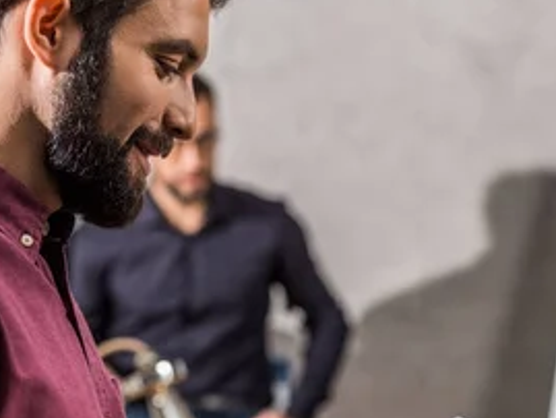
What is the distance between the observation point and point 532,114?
3.65m

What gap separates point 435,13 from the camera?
3659 mm

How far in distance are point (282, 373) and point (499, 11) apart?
1040 millimetres

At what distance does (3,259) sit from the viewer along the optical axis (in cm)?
97

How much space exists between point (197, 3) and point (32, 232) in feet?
0.65

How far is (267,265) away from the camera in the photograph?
3.38 meters

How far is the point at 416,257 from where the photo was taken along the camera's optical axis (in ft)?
12.1

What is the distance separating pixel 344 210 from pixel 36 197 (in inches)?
106

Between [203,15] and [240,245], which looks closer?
[203,15]

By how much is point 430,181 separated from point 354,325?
0.41 metres

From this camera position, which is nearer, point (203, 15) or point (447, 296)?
point (203, 15)

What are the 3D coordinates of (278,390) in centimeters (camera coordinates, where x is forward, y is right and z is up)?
(355, 0, -44)

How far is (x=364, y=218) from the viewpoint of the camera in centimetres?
369

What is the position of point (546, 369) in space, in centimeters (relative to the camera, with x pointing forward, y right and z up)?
(368, 68, -40)

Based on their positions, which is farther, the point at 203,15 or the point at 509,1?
the point at 509,1

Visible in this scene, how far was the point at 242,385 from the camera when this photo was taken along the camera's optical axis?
3334 mm

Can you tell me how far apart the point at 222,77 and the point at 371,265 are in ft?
1.97

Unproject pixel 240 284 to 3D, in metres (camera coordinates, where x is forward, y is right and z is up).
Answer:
(3.34, -0.08, -0.17)

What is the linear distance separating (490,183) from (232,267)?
2.44 ft

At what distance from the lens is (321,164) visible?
3684mm

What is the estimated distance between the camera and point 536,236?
3.68 m
